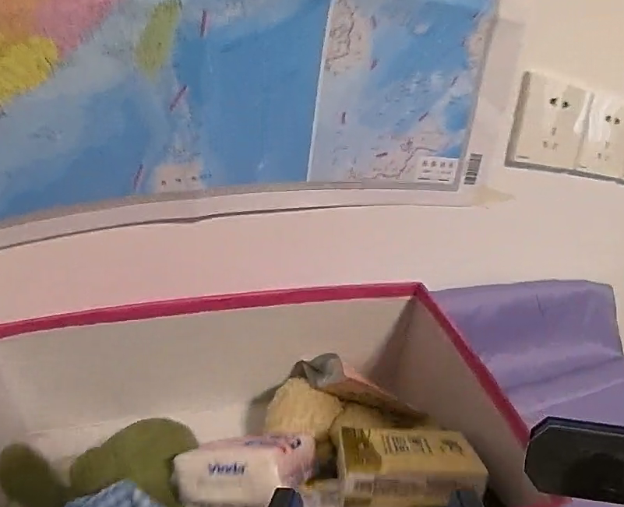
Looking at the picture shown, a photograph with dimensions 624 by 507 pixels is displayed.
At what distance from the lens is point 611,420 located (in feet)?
1.155

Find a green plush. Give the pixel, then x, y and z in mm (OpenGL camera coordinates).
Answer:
(125, 462), at (-99, -100, -216)

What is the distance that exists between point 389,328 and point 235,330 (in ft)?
0.354

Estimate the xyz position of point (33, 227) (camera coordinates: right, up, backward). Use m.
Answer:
(-0.182, 0.028, -0.279)

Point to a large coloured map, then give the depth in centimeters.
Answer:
[141, 26], 25.6 centimeters

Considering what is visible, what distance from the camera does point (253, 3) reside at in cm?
27.4

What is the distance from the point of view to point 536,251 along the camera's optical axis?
454 mm

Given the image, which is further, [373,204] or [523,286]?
[523,286]

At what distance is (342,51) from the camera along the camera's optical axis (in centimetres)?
30.8

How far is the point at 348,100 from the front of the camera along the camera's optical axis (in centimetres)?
32.5

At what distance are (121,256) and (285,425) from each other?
16.0 centimetres

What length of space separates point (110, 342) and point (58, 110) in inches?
5.76

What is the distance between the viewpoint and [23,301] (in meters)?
0.294

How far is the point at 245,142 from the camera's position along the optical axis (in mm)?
313

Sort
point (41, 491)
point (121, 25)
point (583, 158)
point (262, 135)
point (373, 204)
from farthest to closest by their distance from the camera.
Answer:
1. point (583, 158)
2. point (373, 204)
3. point (262, 135)
4. point (121, 25)
5. point (41, 491)

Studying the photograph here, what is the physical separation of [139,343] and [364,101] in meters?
0.219

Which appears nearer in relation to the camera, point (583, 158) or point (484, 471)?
point (484, 471)

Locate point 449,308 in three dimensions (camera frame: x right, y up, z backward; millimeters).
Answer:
(122, -46, -412)

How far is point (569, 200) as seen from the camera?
440mm
